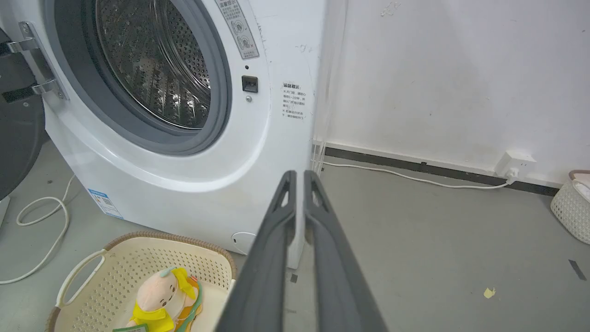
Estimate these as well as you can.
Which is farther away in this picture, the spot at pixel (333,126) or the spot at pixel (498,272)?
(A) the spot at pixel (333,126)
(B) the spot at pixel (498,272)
A
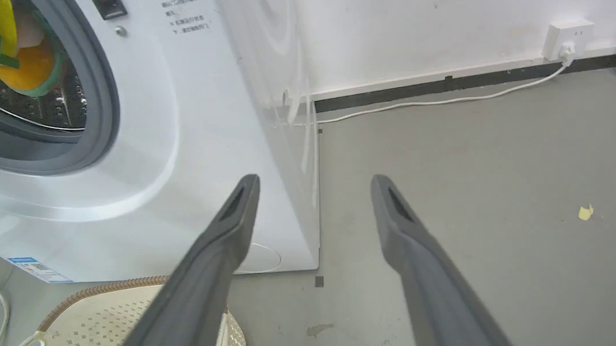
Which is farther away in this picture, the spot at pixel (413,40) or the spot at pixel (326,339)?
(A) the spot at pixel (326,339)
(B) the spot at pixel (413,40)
B
